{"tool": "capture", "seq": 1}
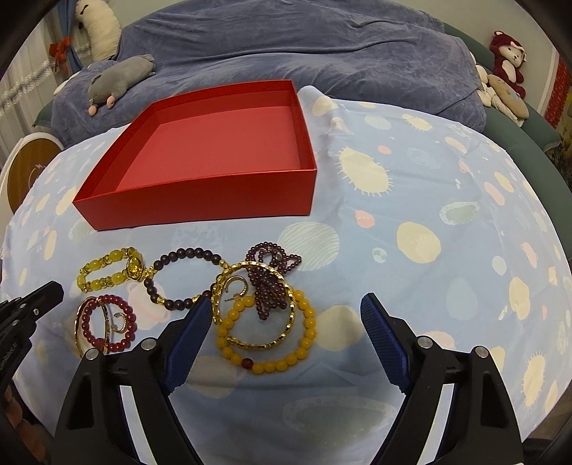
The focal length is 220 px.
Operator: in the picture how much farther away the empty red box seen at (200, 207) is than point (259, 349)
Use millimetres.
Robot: 41 mm
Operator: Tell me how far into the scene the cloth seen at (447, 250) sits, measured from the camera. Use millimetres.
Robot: 167 mm
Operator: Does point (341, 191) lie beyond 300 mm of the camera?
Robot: no
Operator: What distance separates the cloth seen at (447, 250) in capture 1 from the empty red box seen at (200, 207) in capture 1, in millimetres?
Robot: 222 mm
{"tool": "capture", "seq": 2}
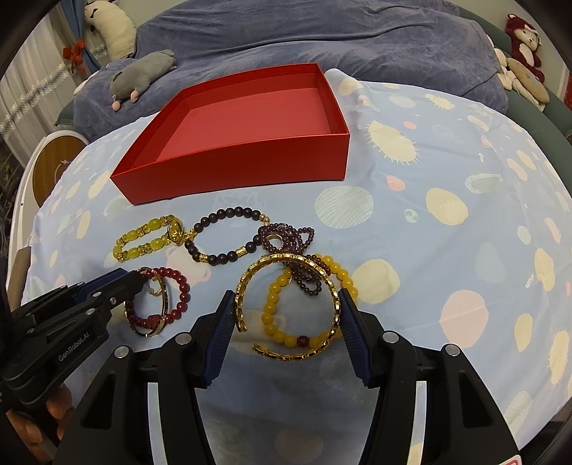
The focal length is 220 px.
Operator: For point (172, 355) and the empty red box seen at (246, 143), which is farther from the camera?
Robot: the empty red box seen at (246, 143)
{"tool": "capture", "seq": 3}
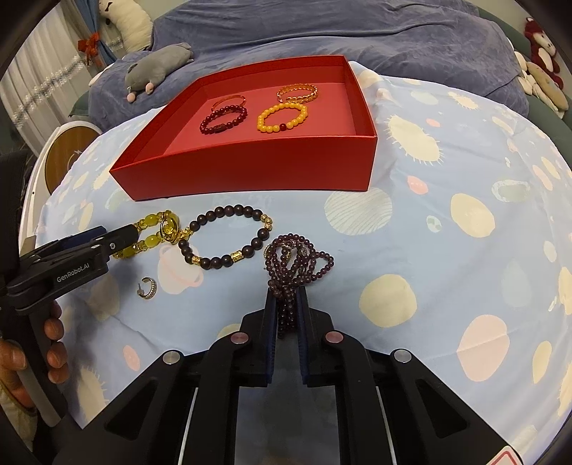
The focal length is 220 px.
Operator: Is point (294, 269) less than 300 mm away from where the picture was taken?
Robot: yes
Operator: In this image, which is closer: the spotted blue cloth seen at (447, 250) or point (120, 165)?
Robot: the spotted blue cloth seen at (447, 250)
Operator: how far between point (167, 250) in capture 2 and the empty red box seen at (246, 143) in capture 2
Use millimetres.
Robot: 116 mm
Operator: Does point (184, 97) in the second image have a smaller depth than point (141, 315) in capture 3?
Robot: no
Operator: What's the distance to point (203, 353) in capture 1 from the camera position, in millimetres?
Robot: 127 mm
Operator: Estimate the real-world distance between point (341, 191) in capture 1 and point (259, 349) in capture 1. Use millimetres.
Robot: 145 mm
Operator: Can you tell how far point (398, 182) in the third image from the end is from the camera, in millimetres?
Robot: 216 mm
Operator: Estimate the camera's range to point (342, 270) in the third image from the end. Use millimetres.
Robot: 159 mm
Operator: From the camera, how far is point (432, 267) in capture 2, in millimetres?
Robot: 139 mm
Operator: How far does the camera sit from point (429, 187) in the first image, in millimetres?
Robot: 214 mm
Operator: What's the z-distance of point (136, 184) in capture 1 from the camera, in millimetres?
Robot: 220 mm
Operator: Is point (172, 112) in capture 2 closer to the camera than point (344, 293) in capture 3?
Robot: no
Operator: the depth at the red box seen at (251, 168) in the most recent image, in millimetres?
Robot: 151 mm
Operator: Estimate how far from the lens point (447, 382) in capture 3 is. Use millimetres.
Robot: 82 mm
